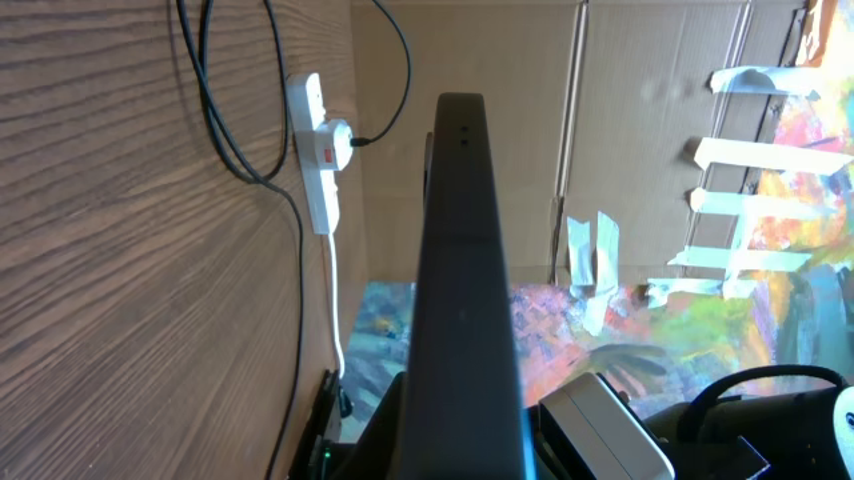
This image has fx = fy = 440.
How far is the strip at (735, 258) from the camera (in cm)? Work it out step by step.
Actual size ≈ 32.9 cm
Edge pixels: (677, 255), (804, 263)
Apparent size = √((804 − 677)² + (263 − 255)²) = 127 px
Depth = focal length × actual size / apparent size = 440 × 32.9 / 127 = 114.0 cm
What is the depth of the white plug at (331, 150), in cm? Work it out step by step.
Actual size ≈ 6.3 cm
Edge pixels: (299, 157), (351, 146)
Apparent size = √((351 − 299)² + (157 − 146)²) = 53 px
Depth = focal length × actual size / apparent size = 440 × 6.3 / 53 = 52.3 cm
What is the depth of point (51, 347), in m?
0.190
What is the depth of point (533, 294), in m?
1.098
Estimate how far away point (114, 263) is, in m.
0.227
